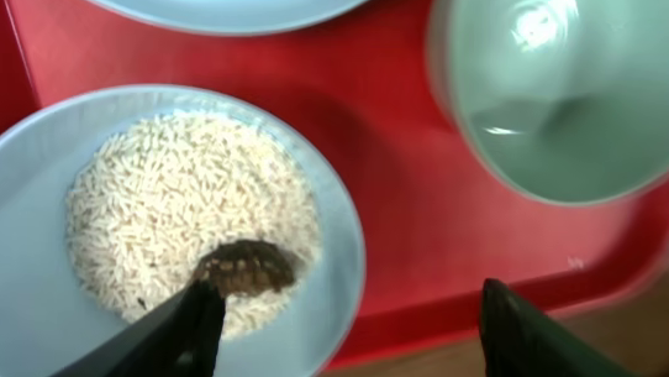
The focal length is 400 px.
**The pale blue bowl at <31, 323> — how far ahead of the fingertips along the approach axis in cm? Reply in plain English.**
Roughly 2.3 cm ahead of the tips.

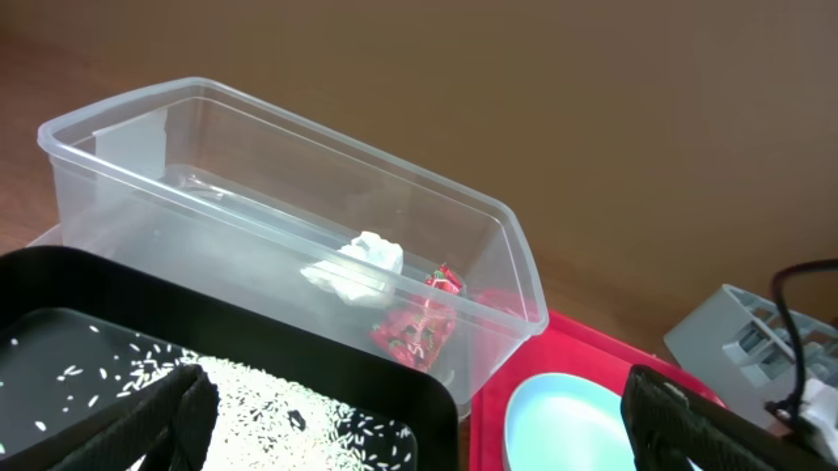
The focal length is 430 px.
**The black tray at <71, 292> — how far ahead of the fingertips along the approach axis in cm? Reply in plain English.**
Roughly 14.2 cm ahead of the tips.

